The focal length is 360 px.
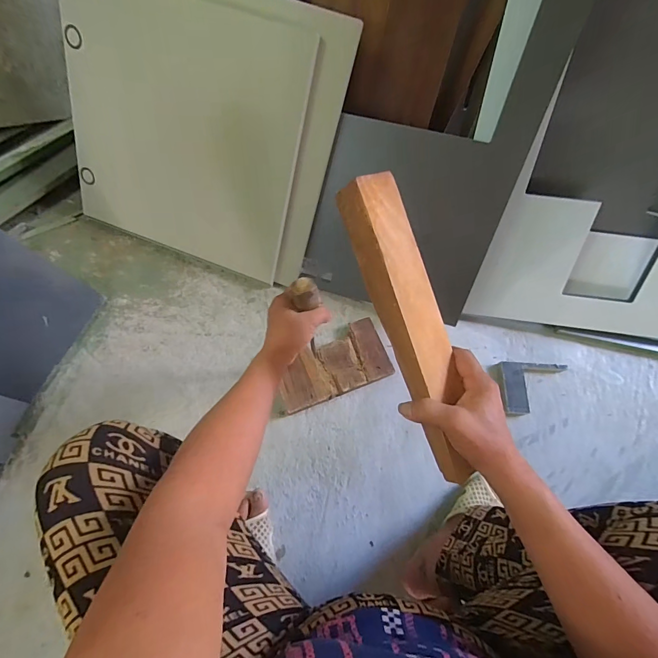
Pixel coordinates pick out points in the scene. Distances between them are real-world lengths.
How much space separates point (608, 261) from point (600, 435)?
13.19 inches

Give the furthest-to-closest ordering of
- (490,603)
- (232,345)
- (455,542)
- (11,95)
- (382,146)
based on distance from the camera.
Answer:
1. (11,95)
2. (232,345)
3. (382,146)
4. (455,542)
5. (490,603)

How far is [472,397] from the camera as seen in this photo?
0.34 m

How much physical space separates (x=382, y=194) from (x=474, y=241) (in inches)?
13.57

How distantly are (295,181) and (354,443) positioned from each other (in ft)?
1.61

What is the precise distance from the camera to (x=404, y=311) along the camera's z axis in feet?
1.12

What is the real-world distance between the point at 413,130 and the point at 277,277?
367 millimetres

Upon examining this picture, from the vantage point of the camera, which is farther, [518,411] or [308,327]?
[518,411]

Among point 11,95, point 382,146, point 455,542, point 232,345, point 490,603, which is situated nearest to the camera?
point 490,603

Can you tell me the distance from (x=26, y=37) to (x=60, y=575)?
3.662 ft

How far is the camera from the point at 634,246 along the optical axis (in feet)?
2.20

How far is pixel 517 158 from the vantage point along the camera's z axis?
0.56 m

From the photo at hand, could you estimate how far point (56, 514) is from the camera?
28.5cm

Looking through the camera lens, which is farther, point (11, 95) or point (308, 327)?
point (11, 95)

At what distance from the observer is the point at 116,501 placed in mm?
297

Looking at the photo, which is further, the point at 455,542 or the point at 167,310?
the point at 167,310

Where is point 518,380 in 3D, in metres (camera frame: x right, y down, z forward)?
(0.365, 0.100, 0.687)

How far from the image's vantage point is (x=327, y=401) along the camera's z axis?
2.207 feet

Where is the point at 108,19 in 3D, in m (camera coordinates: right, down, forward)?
(-0.375, -0.526, 0.607)

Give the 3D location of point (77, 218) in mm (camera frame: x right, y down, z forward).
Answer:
(-573, -252, 810)

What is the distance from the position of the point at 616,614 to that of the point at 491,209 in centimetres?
53.6

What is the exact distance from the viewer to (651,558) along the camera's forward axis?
1.003ft

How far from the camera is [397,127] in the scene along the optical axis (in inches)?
23.67
